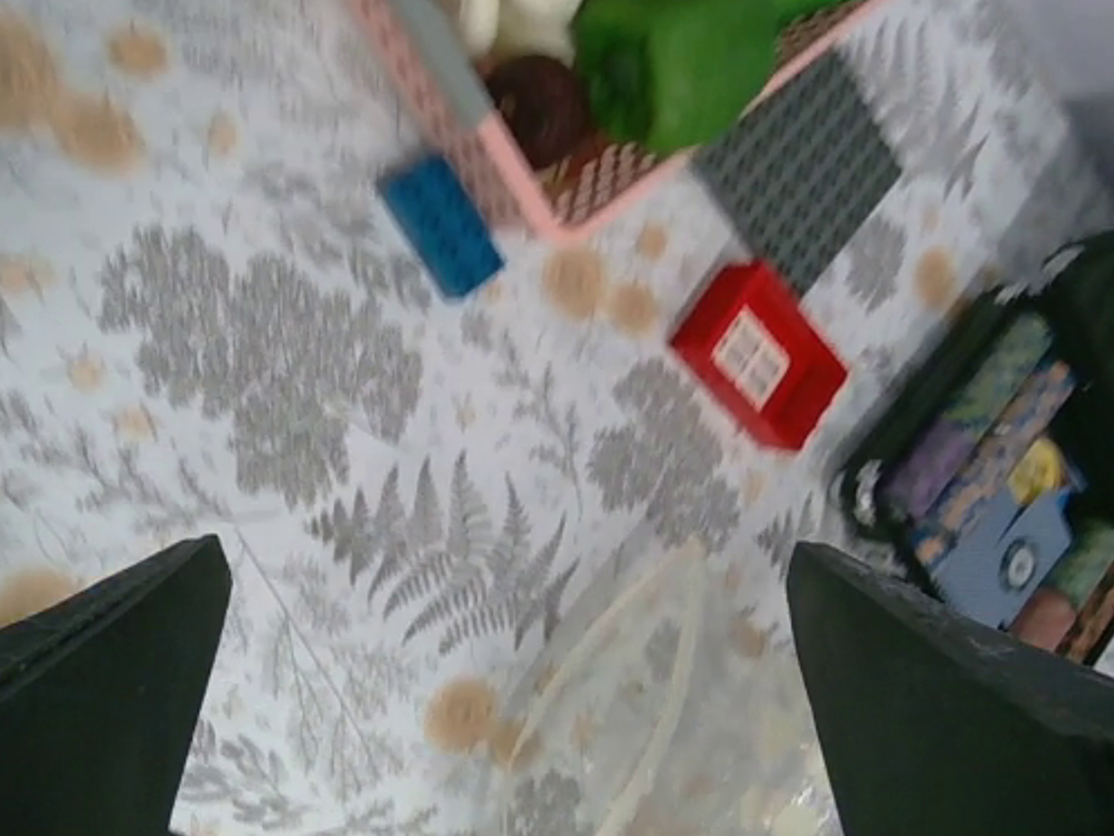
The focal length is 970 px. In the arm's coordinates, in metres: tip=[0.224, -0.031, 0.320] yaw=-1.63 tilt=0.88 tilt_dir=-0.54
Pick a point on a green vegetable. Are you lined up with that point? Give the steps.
Green vegetable: at (675, 30)
Going straight down, the gripper lands at: (166, 412)
Error right in the image ≈ 0.185 m
Error up in the image ≈ 0.158 m
Image right, in the arm's axes = (cos(yaw), sin(yaw)) = (cos(-1.63), sin(-1.63)) = (-0.059, -0.998)
Image up, in the arm's axes = (-sin(yaw), cos(yaw)) = (0.998, -0.059)
Move = error right × image right + error up × image up = 0.185 × (-0.059, -0.998) + 0.158 × (0.998, -0.059) = (0.147, -0.194) m
Target = tip + move = (0.224, -0.031) + (0.147, -0.194) = (0.371, -0.225) m
Length of the move = √(0.147² + (-0.194)²) = 0.243 m
Lined up (within 0.02 m)? 0.243 ≥ 0.02, so no
